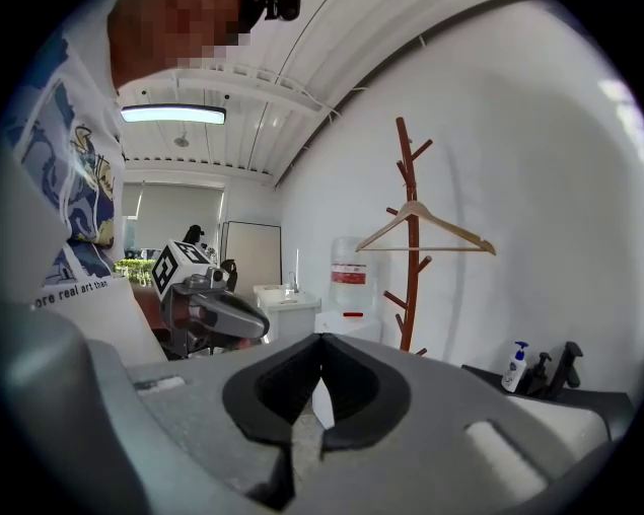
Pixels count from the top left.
1. I need to know if point column 224, row 227 is closer than 200 cm to the camera.
No.
2. Between point column 418, row 348 and point column 309, row 132, which is nearer the lens?
Point column 418, row 348.
3. Are the camera and point column 424, row 301 separated by more than 100 cm?
No.
4. Is point column 366, row 213 nearer the camera than point column 354, row 262, or is it the reverse?
Point column 354, row 262.
5. At what distance from the camera does point column 307, row 283 appear?
About 167.1 cm.
6. Roughly how far is point column 224, row 227 from point column 307, row 283 in the actual scene?
About 192.7 cm.
7. what is distance between point column 418, row 348 and point column 424, row 301
About 23.9 cm.
